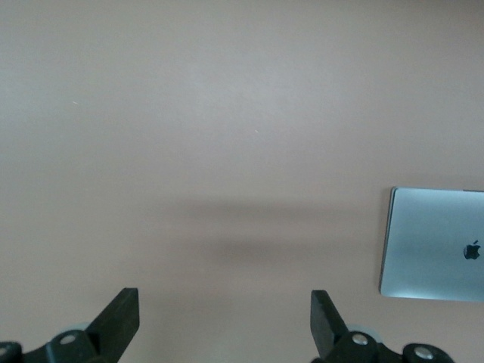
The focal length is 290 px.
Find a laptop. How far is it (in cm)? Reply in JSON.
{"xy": [432, 259], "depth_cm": 53.7}
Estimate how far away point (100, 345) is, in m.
0.114
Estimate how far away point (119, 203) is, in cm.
54.4
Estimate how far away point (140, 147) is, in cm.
52.8
